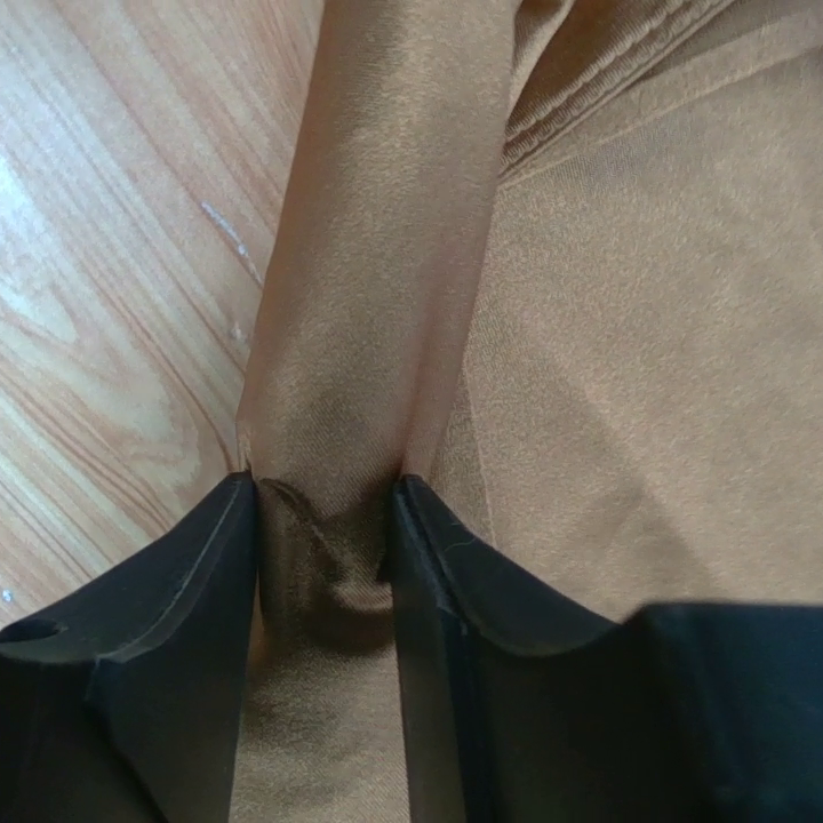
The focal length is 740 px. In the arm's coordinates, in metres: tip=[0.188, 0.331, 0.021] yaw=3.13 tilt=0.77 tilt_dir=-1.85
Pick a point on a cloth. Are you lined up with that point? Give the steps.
Cloth: at (612, 312)
Going straight down, the gripper lands at: (318, 493)
Gap right in the picture ~ 0.071 m
Gap up in the picture ~ 0.036 m
Picture right, in the arm's axes = (cos(yaw), sin(yaw)) = (cos(3.13), sin(3.13)) = (-1.000, 0.012)
Picture up, in the arm's axes = (-sin(yaw), cos(yaw)) = (-0.012, -1.000)
Move = gap right * picture right + gap up * picture up = 0.071 * (-1.000, 0.012) + 0.036 * (-0.012, -1.000) = (-0.071, -0.035) m
Target = tip + move = (0.188, 0.331) + (-0.071, -0.035) = (0.117, 0.296) m
Length of the move = sqrt((-0.071)**2 + (-0.035)**2) = 0.079 m
Lined up (within 0.02 m)? 0.079 >= 0.02, so no
